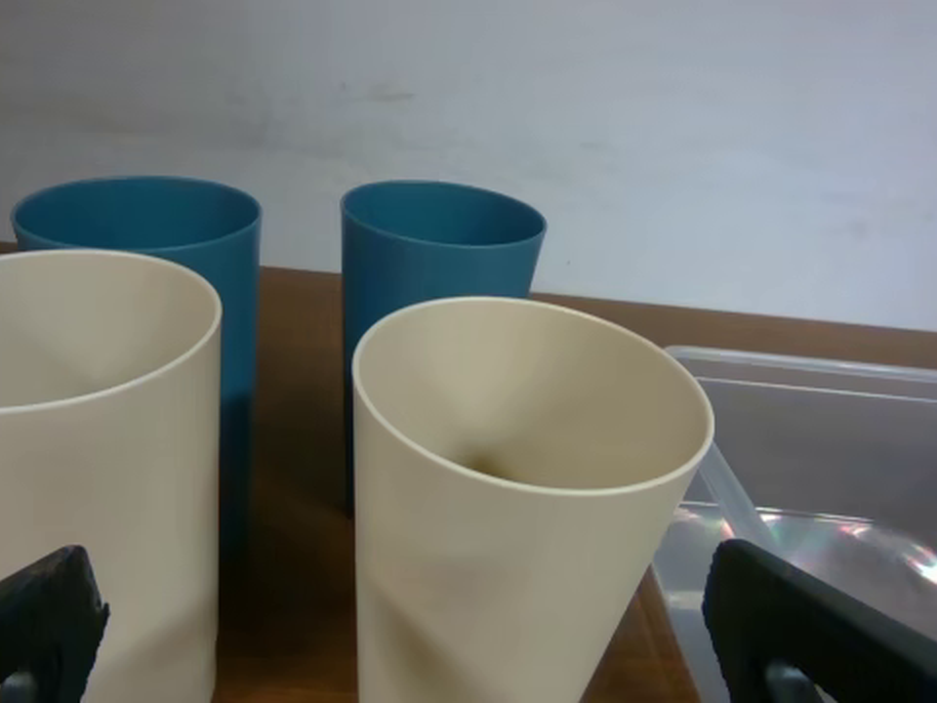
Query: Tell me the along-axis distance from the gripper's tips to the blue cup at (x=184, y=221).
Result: 21.2 cm.
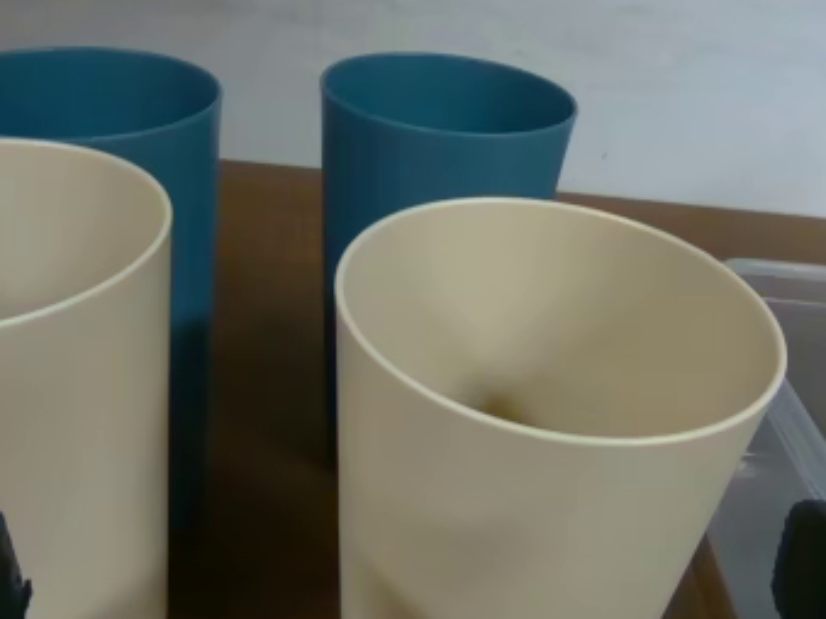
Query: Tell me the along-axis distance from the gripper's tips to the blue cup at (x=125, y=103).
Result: 21.2 cm.
